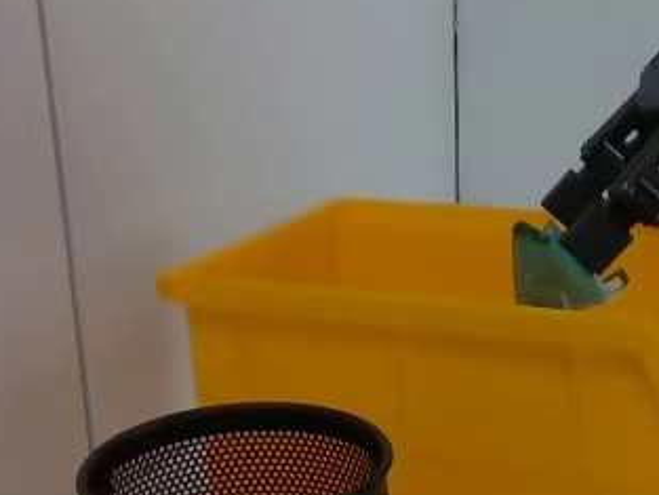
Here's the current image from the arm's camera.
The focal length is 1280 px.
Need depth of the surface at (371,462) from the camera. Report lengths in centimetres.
35.2

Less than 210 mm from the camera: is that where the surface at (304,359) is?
no

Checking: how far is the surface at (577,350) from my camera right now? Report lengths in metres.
0.401

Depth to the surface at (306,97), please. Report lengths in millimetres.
688

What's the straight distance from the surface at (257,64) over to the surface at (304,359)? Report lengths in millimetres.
233

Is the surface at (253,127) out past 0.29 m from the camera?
yes

